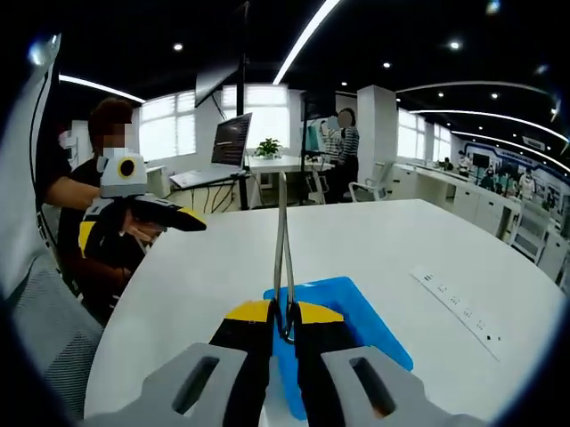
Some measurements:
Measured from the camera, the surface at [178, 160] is 379 cm away.
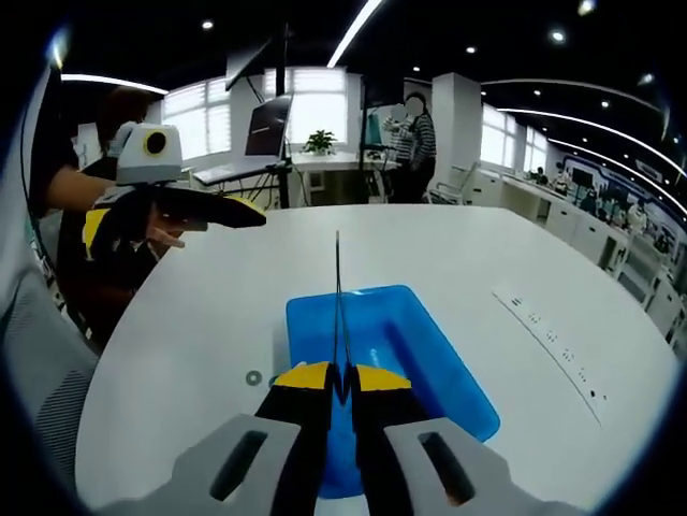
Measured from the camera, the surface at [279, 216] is 56 cm away.
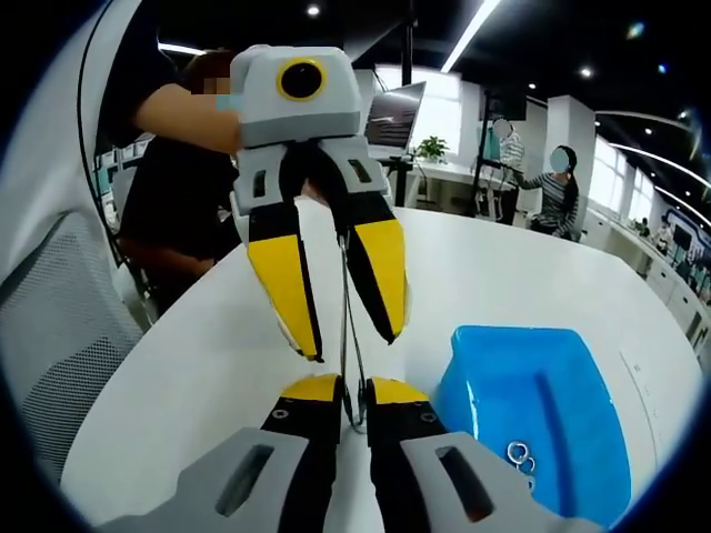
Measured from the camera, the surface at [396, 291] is 9 cm away.
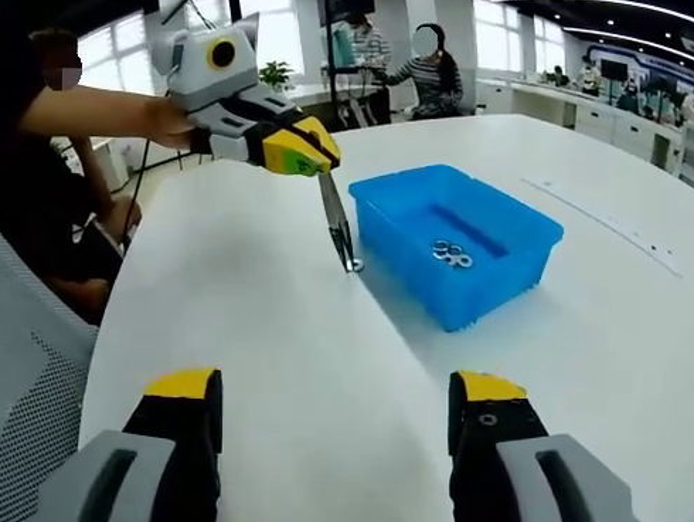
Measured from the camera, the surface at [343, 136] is 66 cm away.
